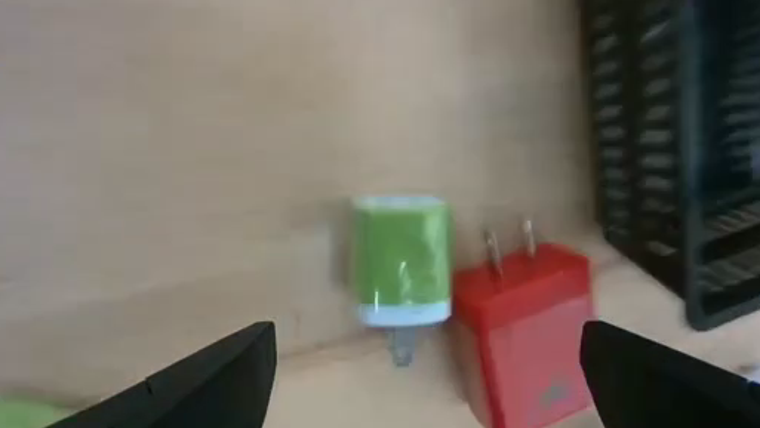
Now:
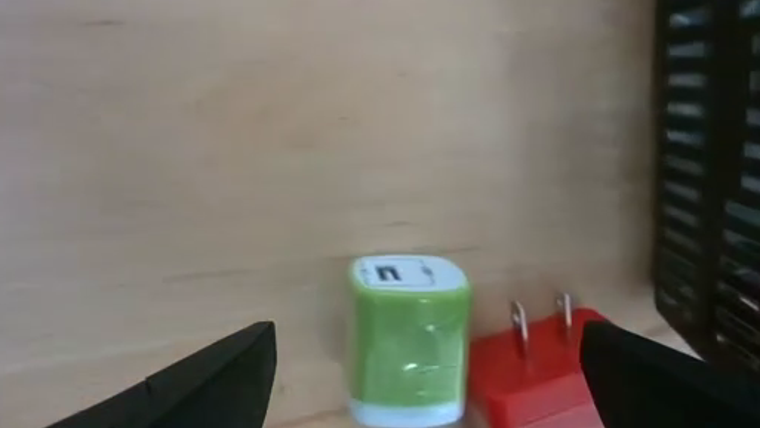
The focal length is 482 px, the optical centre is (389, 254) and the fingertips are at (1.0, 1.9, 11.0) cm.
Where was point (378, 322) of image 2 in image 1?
[375, 233]
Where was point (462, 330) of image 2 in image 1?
[445, 243]
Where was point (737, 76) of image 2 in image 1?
[638, 34]
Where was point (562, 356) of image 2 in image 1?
[529, 271]
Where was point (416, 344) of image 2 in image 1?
[407, 251]
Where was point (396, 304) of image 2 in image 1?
[389, 217]
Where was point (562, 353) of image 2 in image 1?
[529, 269]
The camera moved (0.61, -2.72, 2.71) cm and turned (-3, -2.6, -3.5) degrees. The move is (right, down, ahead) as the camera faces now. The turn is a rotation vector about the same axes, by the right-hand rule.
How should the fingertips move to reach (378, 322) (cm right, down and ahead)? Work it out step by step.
Same point in image 1: (375, 233)
Lens distortion: small
Without the rotation = (375, 233) rotated by (3, 2.6, 3.5) degrees = (399, 208)
Disparity in y = 208 - 322 = -114 px
Pixels from centre = 208 - 254 = -46 px
Depth = (focal length · move down - pixels from centre · move ahead) / disparity = (482 · (-2.72) - (-46) · 2.71) / (-114) = (-1311.04 - (-124.66)) / (-114) = -1186.38 / (-114) = 10.4 cm
Right of the camera = (x - centre x) · depth / focal length = (378 - 389) · 10.4 / 482 = -0.2 cm
Down from the camera = (y - centre y) · depth / focal length = (322 - 254) · 10.4 / 482 = 1.5 cm
Offset = (right, down, depth) - fingertips = (-0.2, 1.5, 10.4) - (1.0, 1.9, 11.0) = (-1.2, -0.4, -0.6) cm
Between the fingers? yes
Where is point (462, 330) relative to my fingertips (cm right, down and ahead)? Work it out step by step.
Same point in image 1: (445, 243)
Lens distortion: small
Without the rotation = (445, 243) rotated by (3, 2.6, 3.5) degrees = (469, 222)
Disparity in y = 222 - 330 = -108 px
Pixels from centre = 222 - 254 = -32 px
Depth = (focal length · move down - pixels from centre · move ahead) / disparity = (482 · (-2.72) - (-32) · 2.71) / (-108) = (-1311.04 - (-86.72)) / (-108) = -1224.32 / (-108) = 11.3 cm
Right of the camera = (x - centre x) · depth / focal length = (462 - 389) · 11.3 / 482 = 1.7 cm
Down from the camera = (y - centre y) · depth / focal length = (330 - 254) · 11.3 / 482 = 1.8 cm
Offset = (right, down, depth) - fingertips = (1.7, 1.8, 11.3) - (1.0, 1.9, 11.0) = (0.7, -0.1, 0.3) cm
Between the fingers? yes
